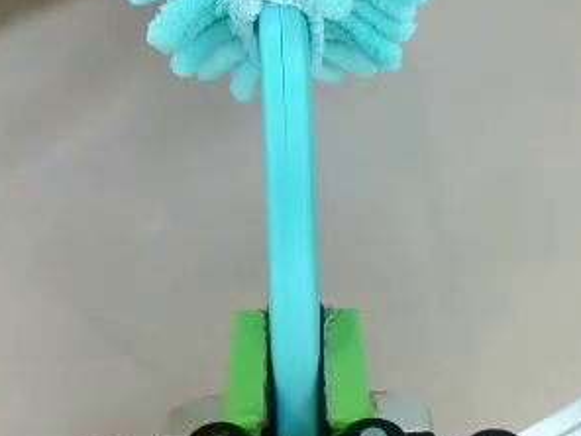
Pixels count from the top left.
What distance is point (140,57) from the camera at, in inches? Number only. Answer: 17.8
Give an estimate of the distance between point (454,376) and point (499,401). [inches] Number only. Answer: 1.7
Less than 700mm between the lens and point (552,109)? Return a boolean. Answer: true
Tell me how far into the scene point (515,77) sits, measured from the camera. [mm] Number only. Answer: 478
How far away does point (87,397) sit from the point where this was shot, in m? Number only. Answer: 0.467
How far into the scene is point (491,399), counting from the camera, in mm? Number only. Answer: 494
